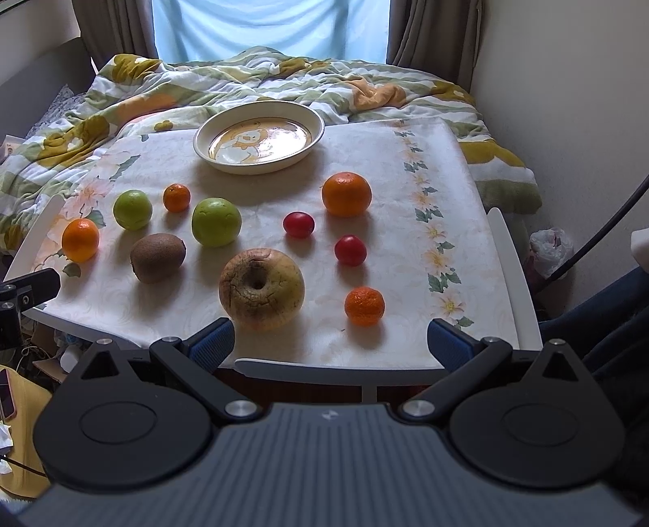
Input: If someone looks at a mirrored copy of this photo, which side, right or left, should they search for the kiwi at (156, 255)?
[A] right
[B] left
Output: A
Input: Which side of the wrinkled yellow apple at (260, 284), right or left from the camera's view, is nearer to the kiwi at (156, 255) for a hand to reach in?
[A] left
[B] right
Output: A
